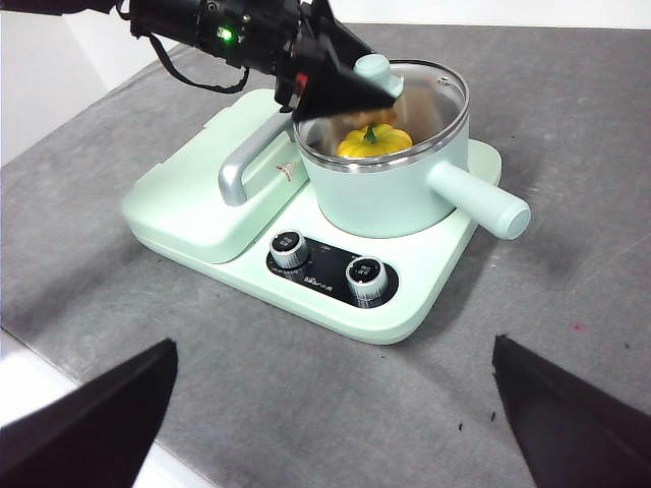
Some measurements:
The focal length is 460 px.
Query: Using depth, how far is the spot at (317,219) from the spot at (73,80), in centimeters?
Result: 136.3 cm
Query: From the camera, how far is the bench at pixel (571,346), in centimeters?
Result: 37.4 cm
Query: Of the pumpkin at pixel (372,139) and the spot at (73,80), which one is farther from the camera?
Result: the spot at (73,80)
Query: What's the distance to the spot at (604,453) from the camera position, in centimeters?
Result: 7.8 cm
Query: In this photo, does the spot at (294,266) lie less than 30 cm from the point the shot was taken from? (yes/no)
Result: no
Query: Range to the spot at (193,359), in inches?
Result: 17.5 in
